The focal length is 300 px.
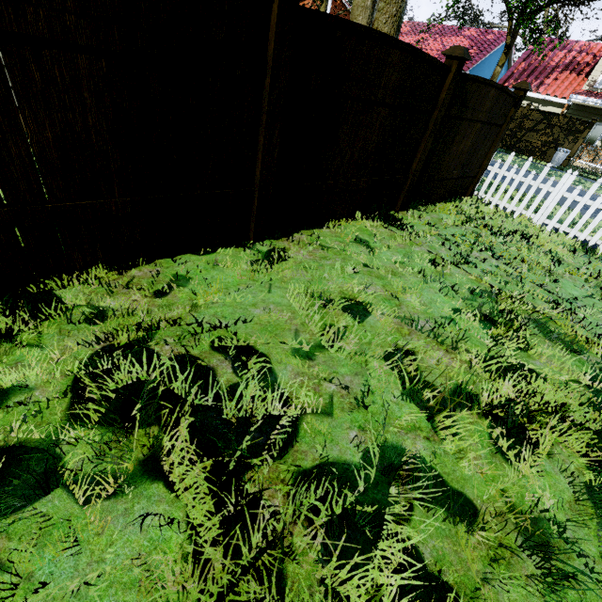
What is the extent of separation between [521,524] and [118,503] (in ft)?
6.53

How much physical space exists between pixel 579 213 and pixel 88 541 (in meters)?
13.4

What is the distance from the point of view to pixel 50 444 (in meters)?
1.46

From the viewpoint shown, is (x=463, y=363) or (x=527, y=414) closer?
(x=527, y=414)

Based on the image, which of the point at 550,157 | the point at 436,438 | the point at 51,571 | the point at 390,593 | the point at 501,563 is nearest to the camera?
the point at 51,571

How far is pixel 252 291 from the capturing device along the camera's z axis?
272 centimetres

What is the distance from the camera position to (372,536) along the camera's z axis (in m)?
1.43

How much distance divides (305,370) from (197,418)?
76 cm

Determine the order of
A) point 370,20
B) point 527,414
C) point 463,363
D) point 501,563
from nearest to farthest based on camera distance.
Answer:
point 501,563, point 527,414, point 463,363, point 370,20

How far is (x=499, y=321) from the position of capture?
3135 mm

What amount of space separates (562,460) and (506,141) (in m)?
23.4

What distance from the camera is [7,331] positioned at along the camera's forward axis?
1.90 m

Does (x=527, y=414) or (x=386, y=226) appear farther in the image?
(x=386, y=226)

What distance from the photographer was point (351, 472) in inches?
64.5

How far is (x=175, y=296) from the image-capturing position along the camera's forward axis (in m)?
2.46

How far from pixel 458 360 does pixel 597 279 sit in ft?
12.5

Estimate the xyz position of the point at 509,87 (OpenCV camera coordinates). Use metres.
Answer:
(14.94, -15.34, 21.58)

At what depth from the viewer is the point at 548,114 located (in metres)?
17.4

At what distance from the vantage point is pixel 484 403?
217 cm

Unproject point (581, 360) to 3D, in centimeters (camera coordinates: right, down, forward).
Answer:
(268, 57, 287)

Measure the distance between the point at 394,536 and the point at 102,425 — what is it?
5.16 ft

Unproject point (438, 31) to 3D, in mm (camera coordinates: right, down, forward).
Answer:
(12311, -24076, 26891)

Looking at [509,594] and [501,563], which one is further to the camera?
[501,563]
